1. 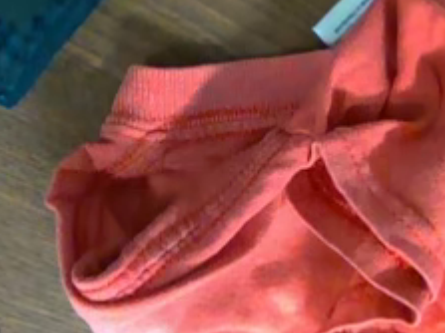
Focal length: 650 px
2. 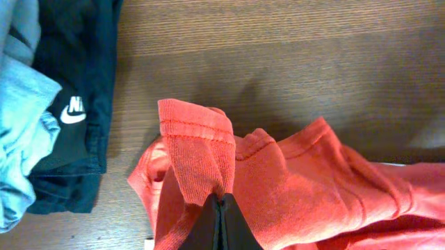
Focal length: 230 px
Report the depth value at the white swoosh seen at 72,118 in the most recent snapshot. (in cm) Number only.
20.3

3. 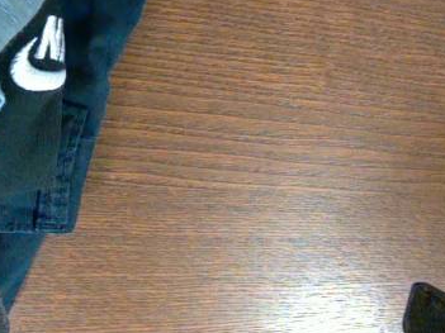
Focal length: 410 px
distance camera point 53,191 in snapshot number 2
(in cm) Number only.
22.8

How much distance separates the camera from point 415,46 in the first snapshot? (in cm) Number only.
19.7

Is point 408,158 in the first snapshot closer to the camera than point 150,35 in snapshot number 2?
yes

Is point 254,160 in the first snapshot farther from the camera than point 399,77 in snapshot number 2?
no

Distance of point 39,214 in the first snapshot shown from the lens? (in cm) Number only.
21.1

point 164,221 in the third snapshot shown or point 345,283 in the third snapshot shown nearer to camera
point 164,221 in the third snapshot shown

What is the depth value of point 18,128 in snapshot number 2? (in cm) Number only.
17.0

